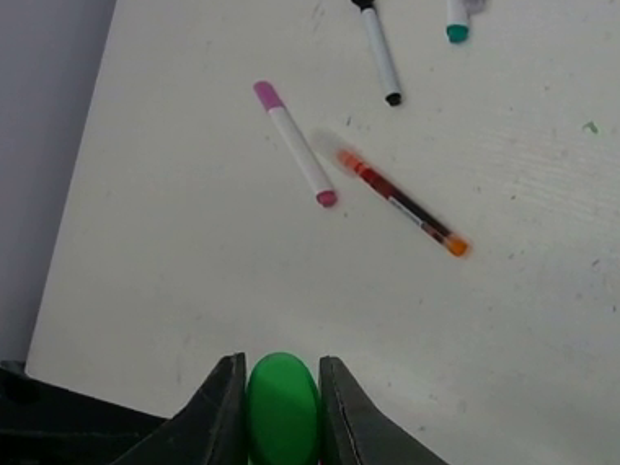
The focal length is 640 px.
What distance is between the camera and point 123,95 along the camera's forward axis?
2.086 feet

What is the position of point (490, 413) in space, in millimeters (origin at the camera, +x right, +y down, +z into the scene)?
(97, 98, 345)

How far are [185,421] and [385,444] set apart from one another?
0.104 feet

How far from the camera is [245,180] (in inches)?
19.70

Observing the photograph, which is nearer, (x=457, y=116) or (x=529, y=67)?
(x=529, y=67)

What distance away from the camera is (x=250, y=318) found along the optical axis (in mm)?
476

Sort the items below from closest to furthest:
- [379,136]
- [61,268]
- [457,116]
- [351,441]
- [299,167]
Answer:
[351,441]
[457,116]
[379,136]
[299,167]
[61,268]

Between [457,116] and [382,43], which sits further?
[382,43]

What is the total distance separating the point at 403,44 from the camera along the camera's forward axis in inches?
16.42

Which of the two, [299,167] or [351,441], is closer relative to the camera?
[351,441]

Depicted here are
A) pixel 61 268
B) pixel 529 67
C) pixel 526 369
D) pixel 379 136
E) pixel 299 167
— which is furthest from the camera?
pixel 61 268

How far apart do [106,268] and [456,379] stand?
0.38 metres

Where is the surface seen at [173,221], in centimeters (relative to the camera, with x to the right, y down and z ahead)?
(-11.8, -0.9, 55.5)

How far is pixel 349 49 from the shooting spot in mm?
447

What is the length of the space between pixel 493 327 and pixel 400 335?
0.198 feet

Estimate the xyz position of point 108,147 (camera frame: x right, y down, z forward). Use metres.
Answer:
(-0.203, -0.085, 0.643)

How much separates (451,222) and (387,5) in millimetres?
156

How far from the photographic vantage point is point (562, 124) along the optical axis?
341 mm

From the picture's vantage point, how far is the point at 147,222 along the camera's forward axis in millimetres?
580

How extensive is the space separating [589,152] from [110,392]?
458mm

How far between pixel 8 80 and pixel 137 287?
10.47 inches

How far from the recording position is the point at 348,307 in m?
0.42

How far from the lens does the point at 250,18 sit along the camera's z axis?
52.1 centimetres
